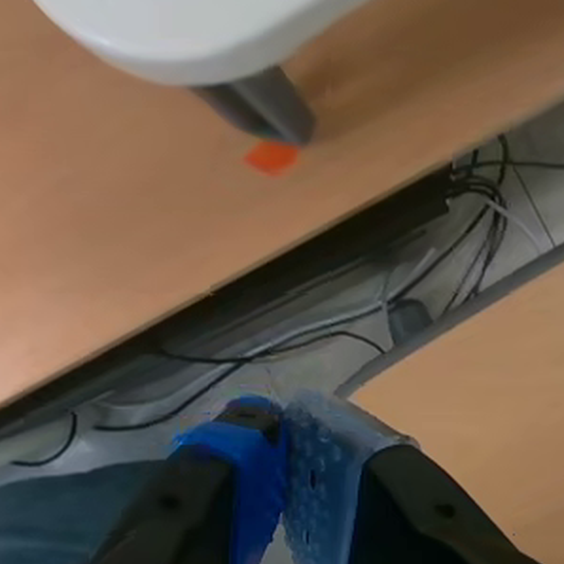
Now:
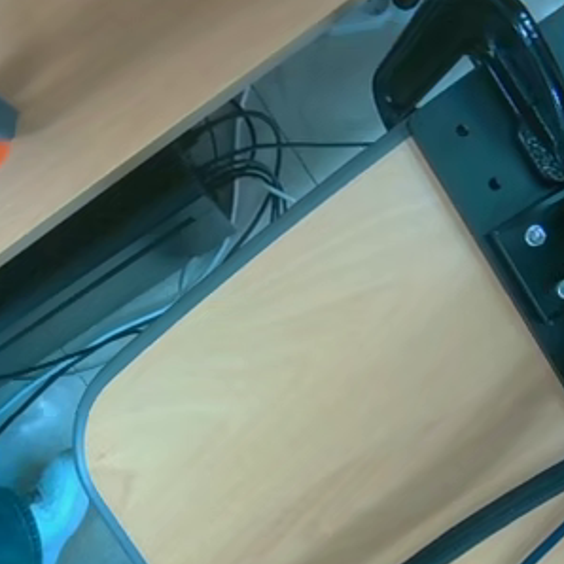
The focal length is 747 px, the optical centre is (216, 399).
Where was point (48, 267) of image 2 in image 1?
[288, 265]
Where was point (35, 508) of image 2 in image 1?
hidden
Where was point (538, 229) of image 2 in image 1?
out of view
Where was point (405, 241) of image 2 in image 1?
out of view
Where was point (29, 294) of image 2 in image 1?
[265, 288]
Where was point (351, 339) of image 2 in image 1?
out of view
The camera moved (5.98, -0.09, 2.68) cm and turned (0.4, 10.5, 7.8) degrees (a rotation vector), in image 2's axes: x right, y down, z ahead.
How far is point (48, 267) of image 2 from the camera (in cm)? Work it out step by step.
In image 1: (288, 265)
Lens distortion: small
With the camera's turn undone = (288, 265) rotated by (-0.4, -10.5, -7.8) degrees = (133, 271)
Shift in x = 133 - 48 = 85 px
Pixels from centre = 133 - 216 = -83 px
Depth = (focal length × move right - pixels from centre × move ahead) / shift = (747 × 5.98 - (-83) × 2.68) / 85 = (4467.06 - (-222.44)) / 85 = 4689.5 / 85 = 55.2 cm
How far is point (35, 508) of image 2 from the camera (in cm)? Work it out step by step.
In image 1: hidden, so can't triangulate
Depth ≈ 104.0 cm
